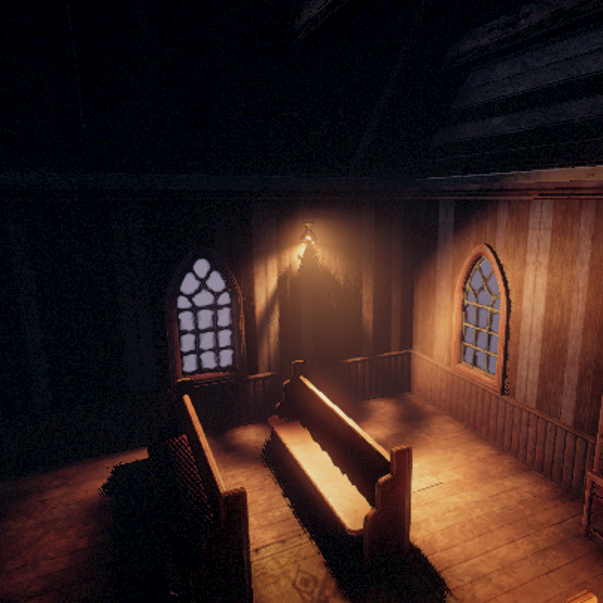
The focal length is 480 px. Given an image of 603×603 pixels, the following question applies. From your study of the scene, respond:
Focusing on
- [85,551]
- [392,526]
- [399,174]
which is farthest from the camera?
[399,174]

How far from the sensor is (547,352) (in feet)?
20.1

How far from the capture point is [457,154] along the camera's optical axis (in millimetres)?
7520

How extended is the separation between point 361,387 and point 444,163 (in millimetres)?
4312

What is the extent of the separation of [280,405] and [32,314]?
3666 mm

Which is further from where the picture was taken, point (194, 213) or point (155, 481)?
point (194, 213)

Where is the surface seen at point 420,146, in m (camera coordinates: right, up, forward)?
(2.11, 2.70, 8.17)

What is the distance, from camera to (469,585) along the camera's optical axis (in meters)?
4.58

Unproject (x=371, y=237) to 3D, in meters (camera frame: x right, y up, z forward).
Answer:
(1.29, 1.15, 8.47)

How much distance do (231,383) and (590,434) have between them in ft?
17.5

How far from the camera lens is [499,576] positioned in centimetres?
466

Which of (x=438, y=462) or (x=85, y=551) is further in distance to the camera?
(x=438, y=462)

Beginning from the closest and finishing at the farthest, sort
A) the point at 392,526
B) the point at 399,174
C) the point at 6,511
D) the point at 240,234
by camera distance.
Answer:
1. the point at 392,526
2. the point at 6,511
3. the point at 240,234
4. the point at 399,174

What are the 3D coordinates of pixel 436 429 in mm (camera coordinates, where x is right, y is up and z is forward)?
(2300, -2139, 7772)

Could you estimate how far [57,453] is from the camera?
287 inches

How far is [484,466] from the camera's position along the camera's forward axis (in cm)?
662

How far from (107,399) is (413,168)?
252 inches

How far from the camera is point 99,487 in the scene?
21.9 ft

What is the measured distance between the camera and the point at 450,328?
8.05 m

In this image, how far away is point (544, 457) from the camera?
6.28m

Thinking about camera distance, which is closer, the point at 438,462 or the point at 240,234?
the point at 438,462

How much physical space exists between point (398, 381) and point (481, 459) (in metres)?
2.65

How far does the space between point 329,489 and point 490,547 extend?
6.19 feet
